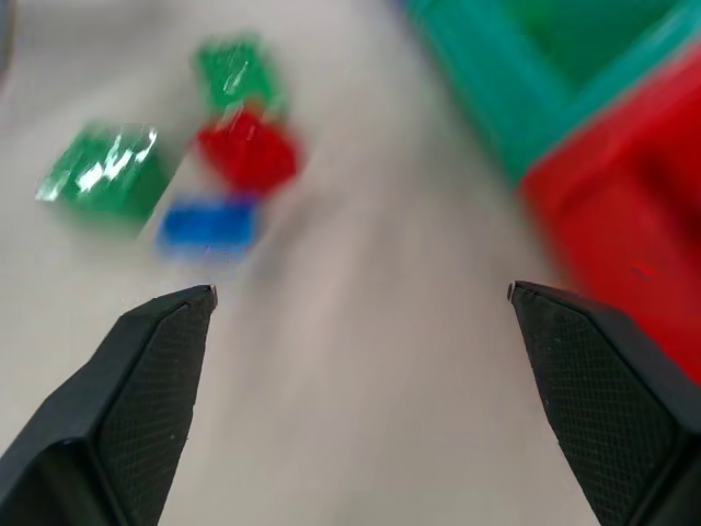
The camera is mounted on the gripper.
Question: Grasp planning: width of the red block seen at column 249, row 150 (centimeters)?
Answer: Approximately 3.1cm.

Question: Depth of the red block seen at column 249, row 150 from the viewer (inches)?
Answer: That's 6.5in.

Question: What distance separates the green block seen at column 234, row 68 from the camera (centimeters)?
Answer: Around 19.7cm.

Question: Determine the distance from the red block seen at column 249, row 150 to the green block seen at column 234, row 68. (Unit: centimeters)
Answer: Estimated: 5.7cm.

